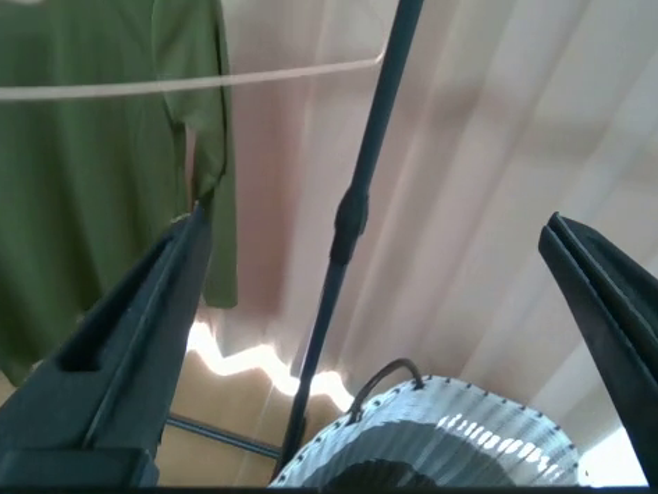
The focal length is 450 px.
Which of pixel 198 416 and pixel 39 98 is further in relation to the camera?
pixel 198 416

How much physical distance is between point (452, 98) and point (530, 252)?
313mm

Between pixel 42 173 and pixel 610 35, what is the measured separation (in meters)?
0.717

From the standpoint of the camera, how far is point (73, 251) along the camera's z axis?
2.154ft

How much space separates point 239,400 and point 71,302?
0.482 meters

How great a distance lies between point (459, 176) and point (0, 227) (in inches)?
25.02

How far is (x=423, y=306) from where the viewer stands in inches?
36.33

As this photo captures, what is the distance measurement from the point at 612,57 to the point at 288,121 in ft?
1.515

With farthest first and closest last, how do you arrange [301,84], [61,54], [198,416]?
[198,416]
[301,84]
[61,54]

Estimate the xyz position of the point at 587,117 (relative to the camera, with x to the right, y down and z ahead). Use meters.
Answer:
(0.363, -0.182, 0.623)

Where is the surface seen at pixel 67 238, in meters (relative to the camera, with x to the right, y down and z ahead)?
(-0.359, -0.011, 0.637)

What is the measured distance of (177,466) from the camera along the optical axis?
0.938 m

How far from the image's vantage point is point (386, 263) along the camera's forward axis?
2.915ft

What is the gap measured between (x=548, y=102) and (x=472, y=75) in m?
0.114

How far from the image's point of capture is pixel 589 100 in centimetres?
60.9

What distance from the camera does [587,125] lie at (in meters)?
0.630

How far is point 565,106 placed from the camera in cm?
61.9

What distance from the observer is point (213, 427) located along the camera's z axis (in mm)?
1001

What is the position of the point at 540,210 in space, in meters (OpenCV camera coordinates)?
(0.344, -0.059, 0.727)

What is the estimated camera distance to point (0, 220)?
1.838 feet

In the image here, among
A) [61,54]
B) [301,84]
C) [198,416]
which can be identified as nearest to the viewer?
[61,54]

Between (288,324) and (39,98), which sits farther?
(288,324)
